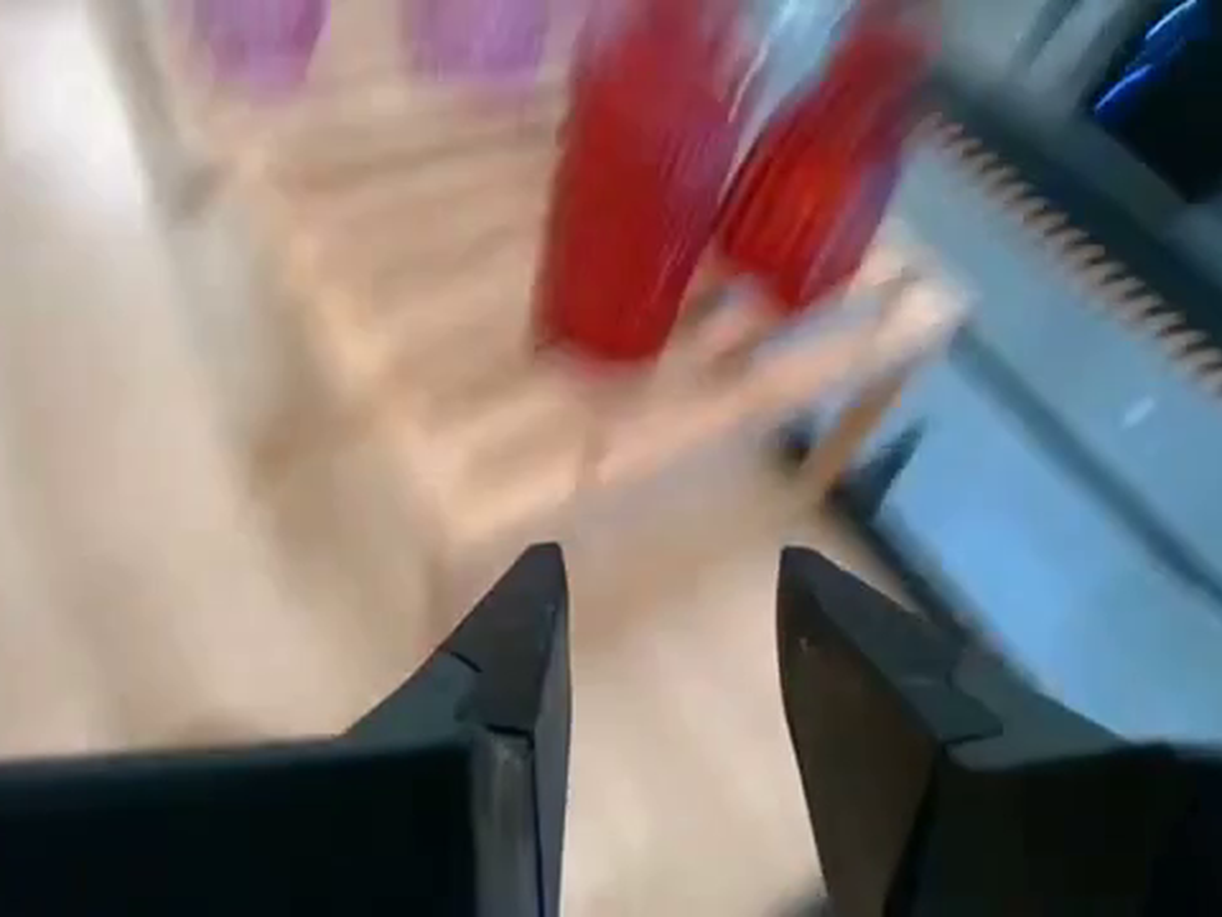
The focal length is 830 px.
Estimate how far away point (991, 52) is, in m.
2.767
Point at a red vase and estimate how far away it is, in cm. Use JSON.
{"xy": [658, 80], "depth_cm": 21.8}
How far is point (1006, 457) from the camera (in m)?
1.784
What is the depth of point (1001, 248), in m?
2.173
